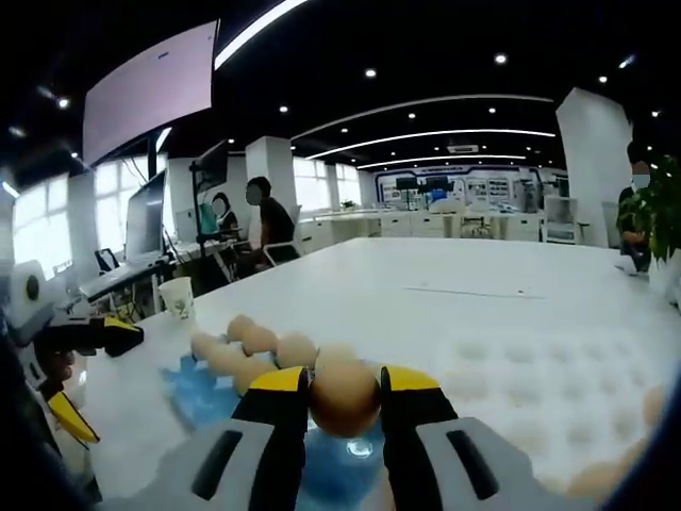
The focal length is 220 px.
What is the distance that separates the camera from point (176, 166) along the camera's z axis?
3.361 meters

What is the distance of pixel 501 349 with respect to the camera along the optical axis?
0.170 m

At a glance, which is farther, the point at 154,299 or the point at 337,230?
the point at 337,230

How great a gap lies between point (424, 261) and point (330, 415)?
58.5 centimetres

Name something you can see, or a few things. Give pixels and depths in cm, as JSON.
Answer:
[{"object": "broad white worktop", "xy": [479, 287], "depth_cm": 38.6}]

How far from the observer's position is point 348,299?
41.5 centimetres

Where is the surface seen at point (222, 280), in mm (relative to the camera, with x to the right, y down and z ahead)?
(-1189, 161, 1977)

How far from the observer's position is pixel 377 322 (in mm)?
323

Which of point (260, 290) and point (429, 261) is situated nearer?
point (260, 290)

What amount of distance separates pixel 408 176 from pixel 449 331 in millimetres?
6176

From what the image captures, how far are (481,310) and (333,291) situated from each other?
289 mm

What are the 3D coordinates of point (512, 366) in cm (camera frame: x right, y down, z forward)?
(14.9, 9.1, 14.2)

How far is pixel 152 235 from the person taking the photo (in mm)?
438

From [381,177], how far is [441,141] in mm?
1955

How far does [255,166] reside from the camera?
4.013 metres

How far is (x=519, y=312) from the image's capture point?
0.884 feet

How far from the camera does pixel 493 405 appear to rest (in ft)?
0.369
